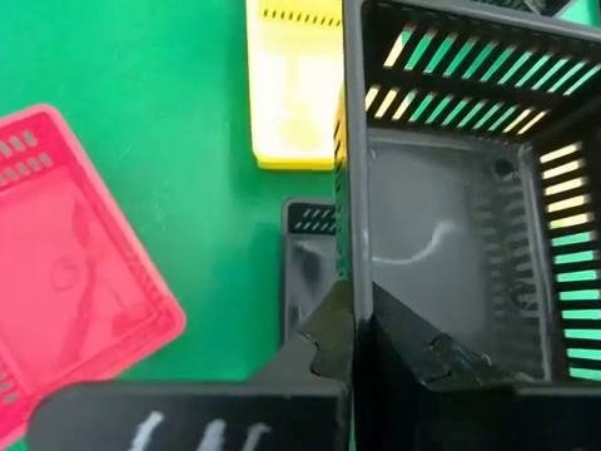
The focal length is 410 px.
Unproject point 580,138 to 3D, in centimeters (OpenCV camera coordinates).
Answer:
(11.5, -3.6, 16.1)

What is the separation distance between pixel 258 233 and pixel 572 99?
0.210 metres

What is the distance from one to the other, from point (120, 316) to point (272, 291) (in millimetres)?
102

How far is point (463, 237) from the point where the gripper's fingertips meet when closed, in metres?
0.084

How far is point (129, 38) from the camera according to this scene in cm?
30.5

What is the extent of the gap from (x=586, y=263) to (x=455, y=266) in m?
0.052

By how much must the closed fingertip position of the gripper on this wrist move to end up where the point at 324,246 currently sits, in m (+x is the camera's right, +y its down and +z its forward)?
(0.004, -0.004, 0.195)

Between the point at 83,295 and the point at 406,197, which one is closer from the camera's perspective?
the point at 406,197

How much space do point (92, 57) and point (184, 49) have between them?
0.065m

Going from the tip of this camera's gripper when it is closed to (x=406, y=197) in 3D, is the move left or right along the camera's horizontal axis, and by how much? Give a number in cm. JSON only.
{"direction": "right", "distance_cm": 3.0}

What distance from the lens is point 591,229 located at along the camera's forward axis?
15.7cm

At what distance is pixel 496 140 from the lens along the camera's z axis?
0.598ft

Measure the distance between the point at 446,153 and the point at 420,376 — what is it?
138mm

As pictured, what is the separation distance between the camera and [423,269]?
16.3 centimetres

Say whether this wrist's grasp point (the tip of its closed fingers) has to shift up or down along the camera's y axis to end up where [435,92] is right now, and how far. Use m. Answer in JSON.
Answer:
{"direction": "up", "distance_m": 0.071}

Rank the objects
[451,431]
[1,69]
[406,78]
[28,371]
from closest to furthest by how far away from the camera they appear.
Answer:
[451,431] < [406,78] < [28,371] < [1,69]

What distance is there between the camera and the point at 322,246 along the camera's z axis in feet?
0.994

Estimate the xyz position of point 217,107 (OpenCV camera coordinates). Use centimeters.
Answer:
(-6.3, -9.0, 31.3)

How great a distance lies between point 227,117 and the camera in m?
0.313

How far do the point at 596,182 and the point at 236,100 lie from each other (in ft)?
0.807

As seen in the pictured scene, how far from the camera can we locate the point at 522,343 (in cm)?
16.4

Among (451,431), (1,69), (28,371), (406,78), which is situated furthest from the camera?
(1,69)

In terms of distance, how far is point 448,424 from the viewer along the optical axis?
0.162 feet

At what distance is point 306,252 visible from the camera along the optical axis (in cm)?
29.9

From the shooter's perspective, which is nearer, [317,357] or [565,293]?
[317,357]

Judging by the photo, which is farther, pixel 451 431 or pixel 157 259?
pixel 157 259

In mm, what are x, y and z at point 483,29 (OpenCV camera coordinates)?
(59, -63, 127)
